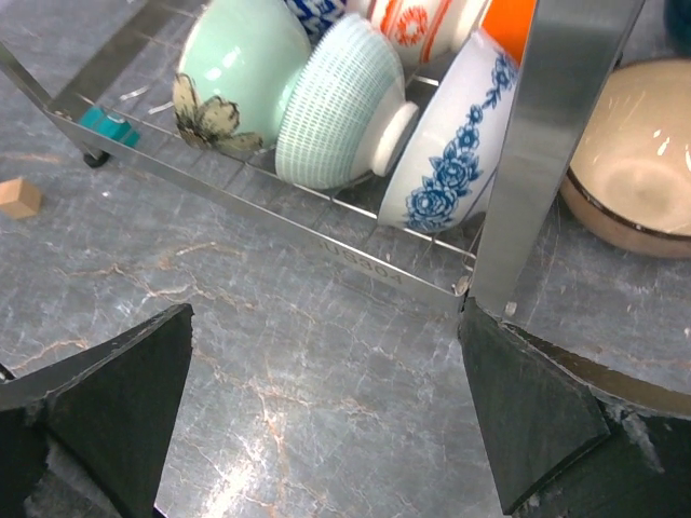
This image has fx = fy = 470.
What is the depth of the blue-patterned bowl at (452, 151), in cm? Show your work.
Real span ≈ 9.7 cm
Edge pixels: (419, 232), (505, 53)
Span in the image = sqrt((505 - 419)^2 + (232 - 53)^2) = 199 px
Depth = focal length * real span / span in the image = 470 * 9.7 / 199 = 22.9 cm
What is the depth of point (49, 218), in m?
0.43
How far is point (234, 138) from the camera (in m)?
0.30
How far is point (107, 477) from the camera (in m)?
0.09
